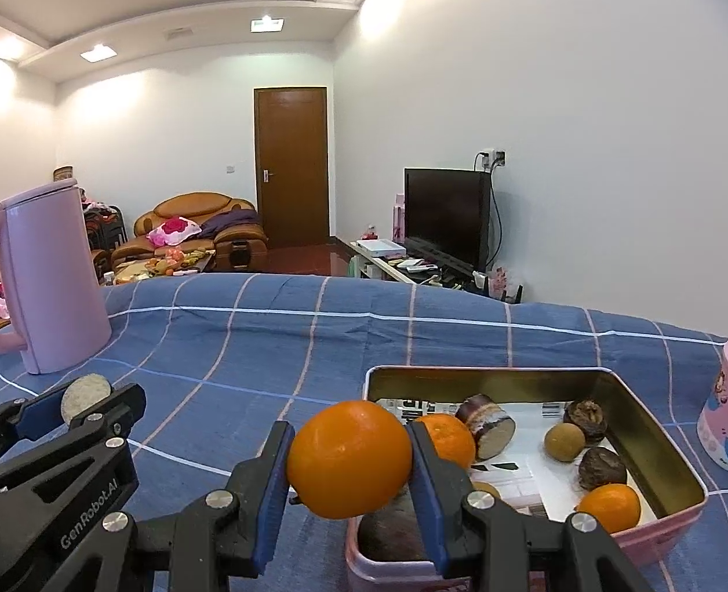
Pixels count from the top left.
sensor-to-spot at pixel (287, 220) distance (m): 4.2
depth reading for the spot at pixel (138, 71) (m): 3.0
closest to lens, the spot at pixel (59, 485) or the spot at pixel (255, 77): spot at pixel (59, 485)
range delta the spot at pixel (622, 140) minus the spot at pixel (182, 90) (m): -2.5
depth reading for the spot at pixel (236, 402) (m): 0.3
